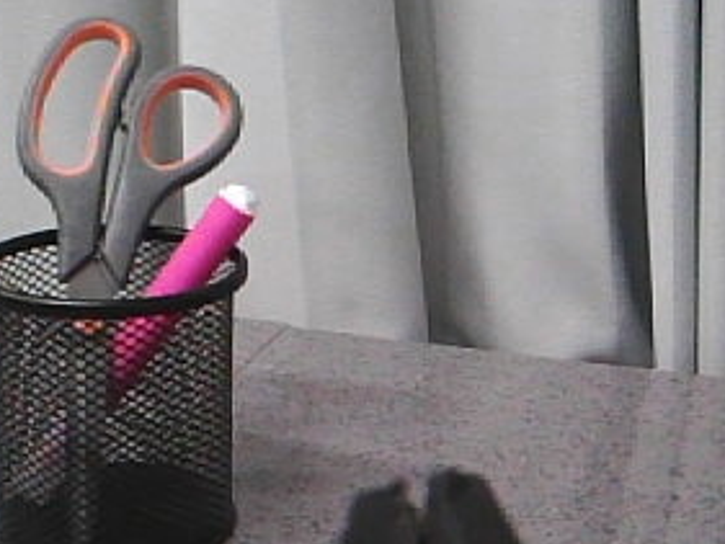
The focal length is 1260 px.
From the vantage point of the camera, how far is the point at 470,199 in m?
0.658

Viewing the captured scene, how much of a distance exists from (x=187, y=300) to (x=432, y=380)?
209 mm

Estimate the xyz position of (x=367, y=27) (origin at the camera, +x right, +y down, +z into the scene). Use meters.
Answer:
(0.003, -0.120, 0.615)

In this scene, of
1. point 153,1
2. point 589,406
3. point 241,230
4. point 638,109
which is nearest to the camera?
point 241,230

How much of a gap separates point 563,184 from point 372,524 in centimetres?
54.9

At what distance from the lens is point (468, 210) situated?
0.660 m

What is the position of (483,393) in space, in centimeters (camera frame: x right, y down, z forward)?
(5.5, 5.5, 57.1)

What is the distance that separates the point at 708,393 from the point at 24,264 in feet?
1.020

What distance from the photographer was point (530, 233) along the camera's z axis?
2.143 feet

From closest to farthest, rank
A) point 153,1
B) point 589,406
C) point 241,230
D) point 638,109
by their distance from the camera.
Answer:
point 241,230 < point 589,406 < point 638,109 < point 153,1

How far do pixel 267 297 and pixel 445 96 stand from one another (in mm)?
141

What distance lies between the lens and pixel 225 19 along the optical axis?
632 mm

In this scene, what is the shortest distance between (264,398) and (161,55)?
0.217 m

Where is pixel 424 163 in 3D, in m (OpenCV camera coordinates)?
(0.032, -0.056, 0.653)

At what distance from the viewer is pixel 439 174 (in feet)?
2.154

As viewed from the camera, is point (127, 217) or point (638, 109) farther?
point (638, 109)

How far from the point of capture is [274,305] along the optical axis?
2.189ft

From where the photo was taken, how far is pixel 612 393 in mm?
576

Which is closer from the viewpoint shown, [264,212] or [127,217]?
[127,217]

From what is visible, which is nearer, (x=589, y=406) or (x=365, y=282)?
(x=589, y=406)

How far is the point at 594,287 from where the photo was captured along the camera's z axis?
0.651 metres

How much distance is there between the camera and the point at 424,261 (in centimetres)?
66.3

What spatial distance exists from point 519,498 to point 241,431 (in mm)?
124
